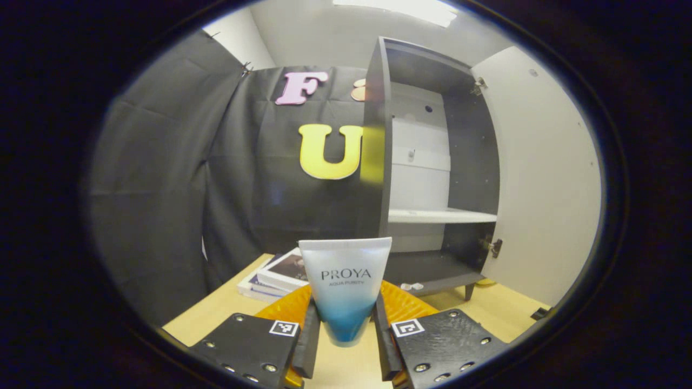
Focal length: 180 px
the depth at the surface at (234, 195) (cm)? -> Somewhere near 18.9 centimeters.
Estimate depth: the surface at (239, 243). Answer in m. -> Close to 0.189 meters.
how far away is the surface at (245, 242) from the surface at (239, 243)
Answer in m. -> approx 0.009 meters
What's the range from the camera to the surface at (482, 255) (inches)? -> Somewhere near 3.7 inches.
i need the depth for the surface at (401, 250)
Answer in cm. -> Estimated at 15.1 centimeters.
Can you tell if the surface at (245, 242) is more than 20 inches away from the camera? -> No.
